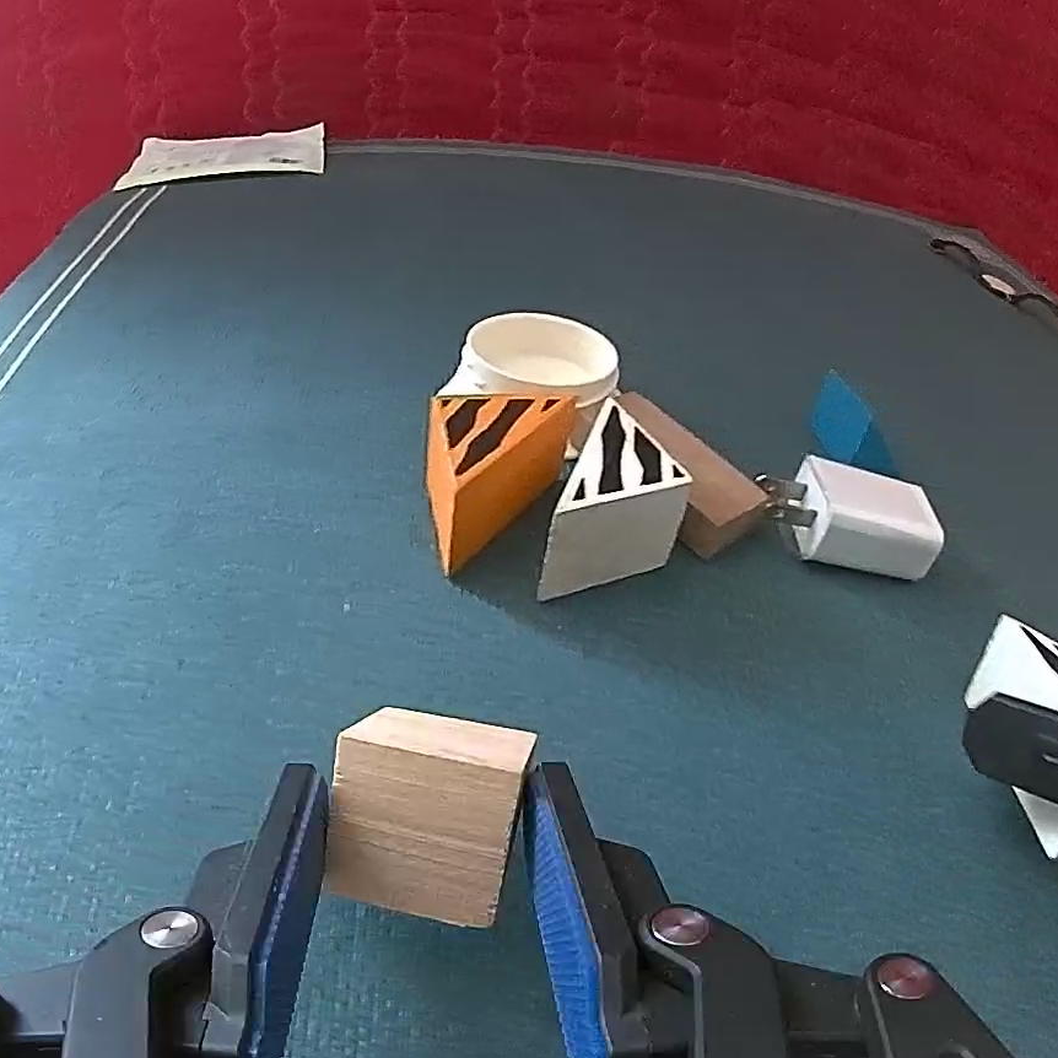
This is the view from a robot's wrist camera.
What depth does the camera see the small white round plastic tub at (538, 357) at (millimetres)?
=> 242 millimetres.
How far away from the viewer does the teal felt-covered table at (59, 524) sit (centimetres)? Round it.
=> 21 centimetres.
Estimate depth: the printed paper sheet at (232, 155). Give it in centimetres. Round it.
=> 47 centimetres.
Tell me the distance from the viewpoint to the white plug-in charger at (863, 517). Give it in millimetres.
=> 191 millimetres.
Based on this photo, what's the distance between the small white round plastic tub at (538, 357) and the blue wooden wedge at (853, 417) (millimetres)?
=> 112 millimetres.
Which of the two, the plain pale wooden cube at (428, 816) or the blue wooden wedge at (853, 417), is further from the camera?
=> The blue wooden wedge.
